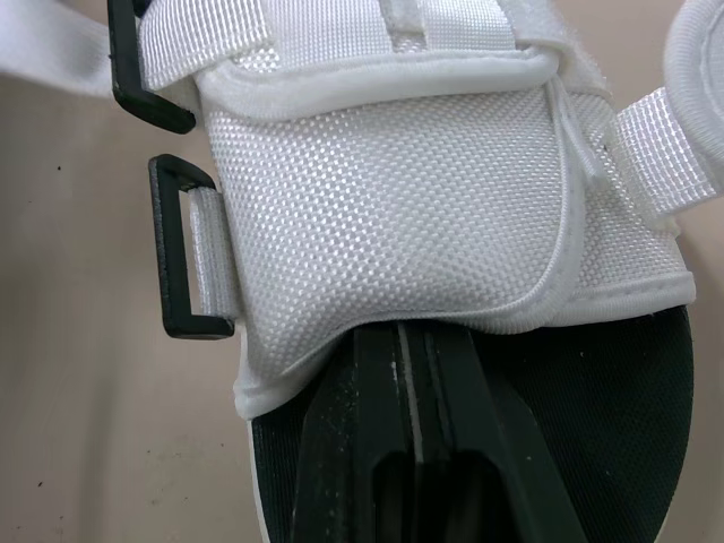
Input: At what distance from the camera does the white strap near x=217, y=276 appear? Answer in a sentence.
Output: The z-distance from the camera to the white strap near x=217, y=276 is 7.5 centimetres.
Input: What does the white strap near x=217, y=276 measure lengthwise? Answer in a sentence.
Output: Measured along its longest side, the white strap near x=217, y=276 is about 2.3 centimetres.
